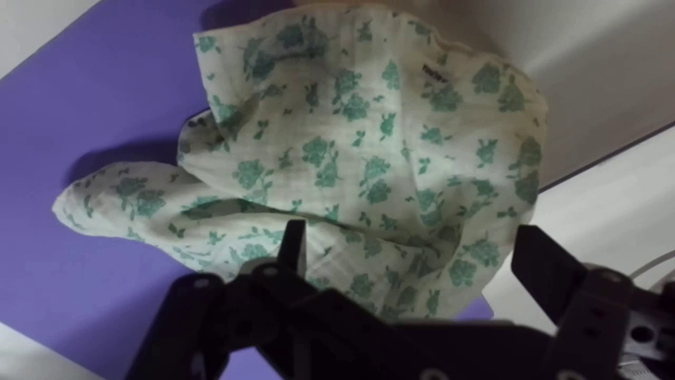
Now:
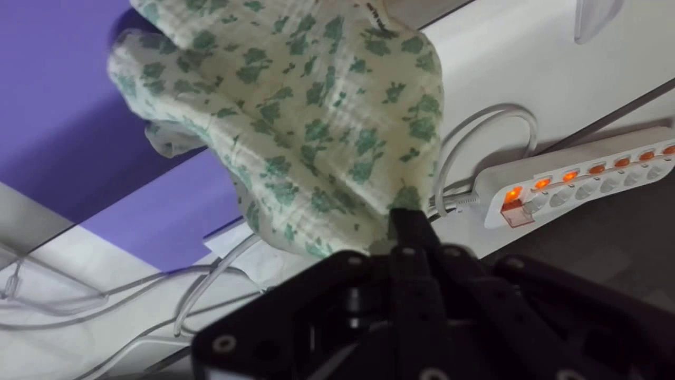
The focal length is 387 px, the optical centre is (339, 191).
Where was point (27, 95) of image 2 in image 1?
[105, 261]
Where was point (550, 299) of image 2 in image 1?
on the gripper
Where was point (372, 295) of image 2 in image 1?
on the gripper
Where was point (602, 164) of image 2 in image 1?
out of view
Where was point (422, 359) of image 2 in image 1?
on the gripper
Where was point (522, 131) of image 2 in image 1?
out of view
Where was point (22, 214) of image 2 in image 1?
out of view
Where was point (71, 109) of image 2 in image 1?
[154, 273]
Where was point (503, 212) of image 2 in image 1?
out of view
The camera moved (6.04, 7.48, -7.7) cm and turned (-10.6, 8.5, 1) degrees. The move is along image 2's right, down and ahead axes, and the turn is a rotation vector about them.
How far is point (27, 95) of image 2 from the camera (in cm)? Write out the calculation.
Match in image 1: (105, 261)
Lens distortion: small
Without the rotation = (105, 261) rotated by (10.6, -8.5, -1) degrees = (24, 197)
Parallax in y = 197 - 95 = 102 px
Pixels from centre = 197 - 191 = 6 px
Depth = (focal length * move down - pixels from centre * move ahead) / parallax = (387 * 7.48 - 6 * (-7.7)) / 102 = (2894.76 - (-46.2)) / 102 = 2940.96 / 102 = 28.8 cm
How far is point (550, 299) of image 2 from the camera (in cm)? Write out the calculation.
Match in image 1: it moves with the camera, so can't triangulate
Estimated depth: about 10.9 cm
